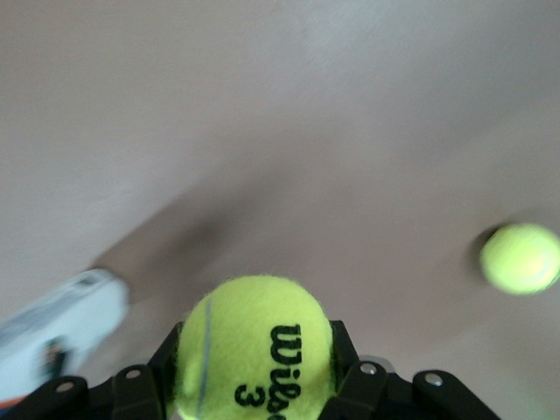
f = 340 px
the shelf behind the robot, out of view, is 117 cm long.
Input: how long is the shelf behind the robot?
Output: the shelf is 117 cm long.
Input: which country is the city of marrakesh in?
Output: marrakesh is in morocco.
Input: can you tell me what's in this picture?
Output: a black gripper is holding a yellow-green tennis ball above a plain greyish surface, with another ball off to the right and a pale, rounded-end object at the lower left.
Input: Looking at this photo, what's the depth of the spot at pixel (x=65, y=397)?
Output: 9.9 cm
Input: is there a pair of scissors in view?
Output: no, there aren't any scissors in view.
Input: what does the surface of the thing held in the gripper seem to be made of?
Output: fuzzy felt
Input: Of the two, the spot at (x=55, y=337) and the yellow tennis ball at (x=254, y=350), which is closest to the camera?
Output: the yellow tennis ball
